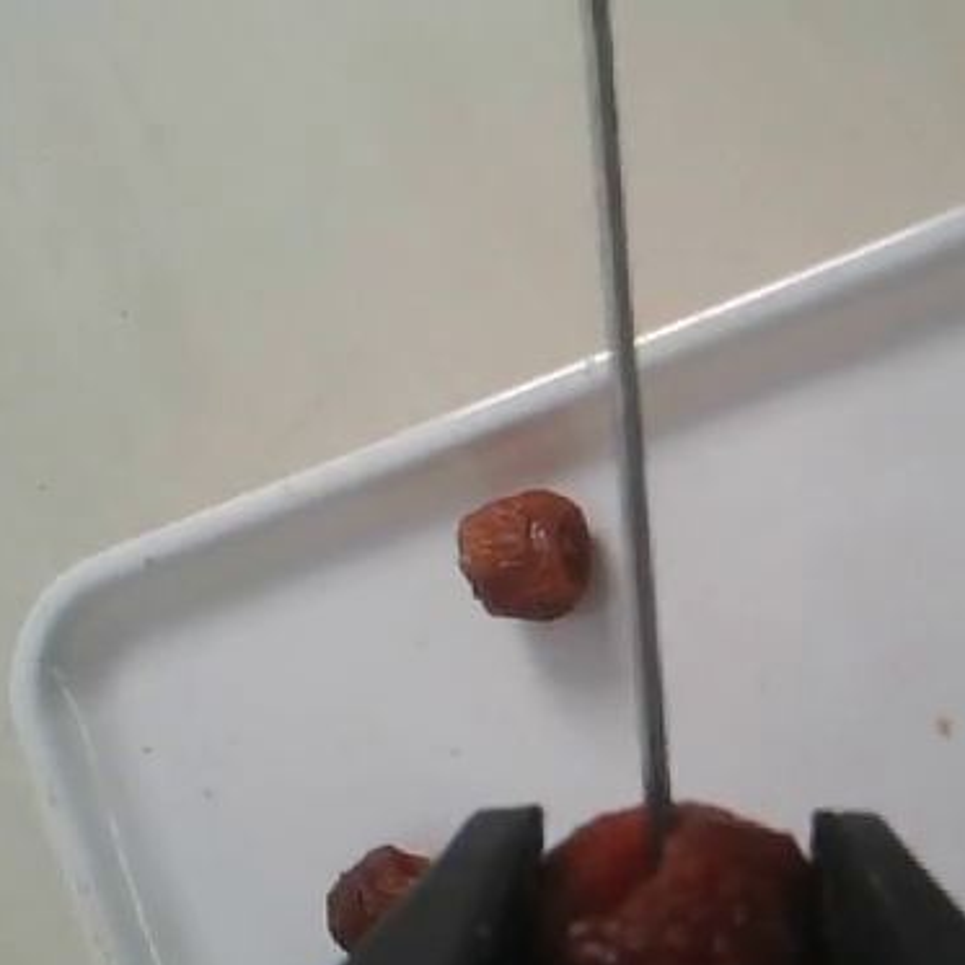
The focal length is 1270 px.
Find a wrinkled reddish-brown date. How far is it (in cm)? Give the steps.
Location: (526, 544)
Endpoints: (459, 554), (591, 554)
Size in the image = 591 − 459 = 132 px
True size ≈ 2.5 cm
Distance = focal length × true size / size in the image = 1270 × 2.5 / 132 = 24.1 cm
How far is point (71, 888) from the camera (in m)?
0.280
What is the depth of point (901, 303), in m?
0.244
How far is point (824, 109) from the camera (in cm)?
24.7
